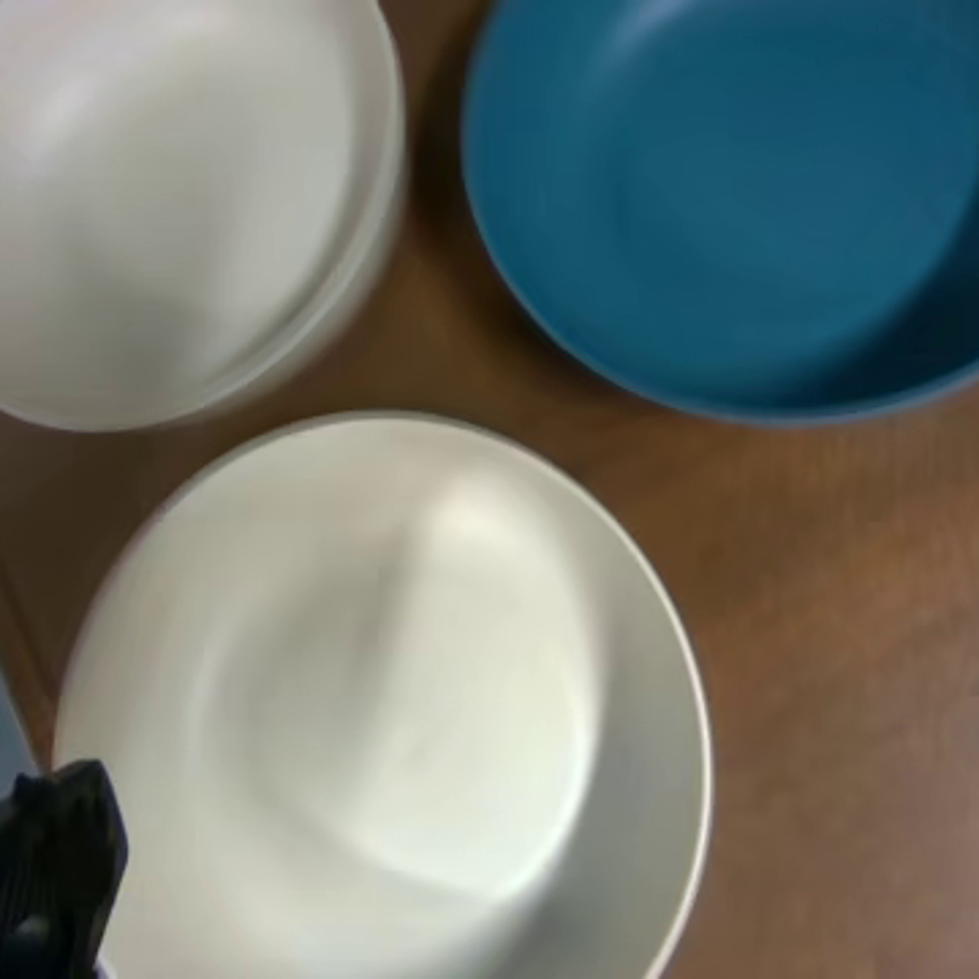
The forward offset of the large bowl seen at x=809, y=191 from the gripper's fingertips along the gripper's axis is 24.9 cm.
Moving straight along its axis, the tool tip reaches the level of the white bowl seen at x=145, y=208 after 30.7 cm.
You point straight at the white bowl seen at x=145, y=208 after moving 16.8 cm to the left and 2.5 cm up.
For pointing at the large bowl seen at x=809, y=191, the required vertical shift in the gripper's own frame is up.
